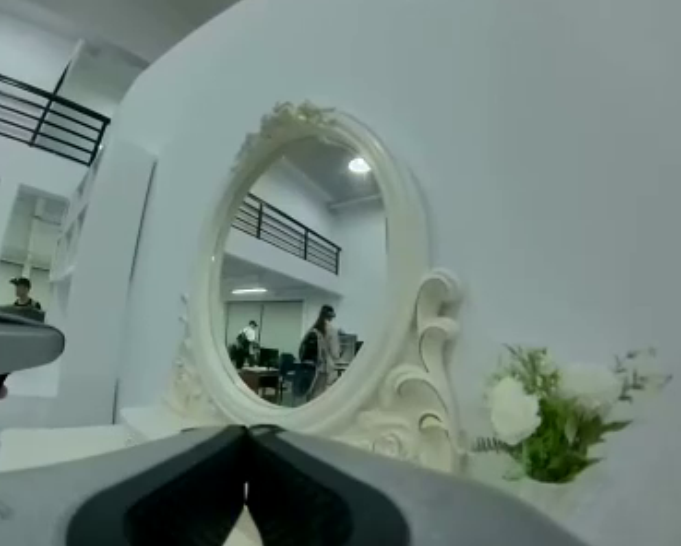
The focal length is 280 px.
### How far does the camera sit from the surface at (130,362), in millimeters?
roughly 788 millimeters

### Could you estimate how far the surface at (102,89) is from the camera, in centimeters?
roughly 284.1 centimeters

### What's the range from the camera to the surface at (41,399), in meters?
roughly 0.558 meters

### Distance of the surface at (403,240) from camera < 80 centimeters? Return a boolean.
true

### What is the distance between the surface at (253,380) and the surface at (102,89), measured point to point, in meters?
roughly 5.154 meters

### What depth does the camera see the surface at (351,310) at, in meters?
roughly 0.475 meters

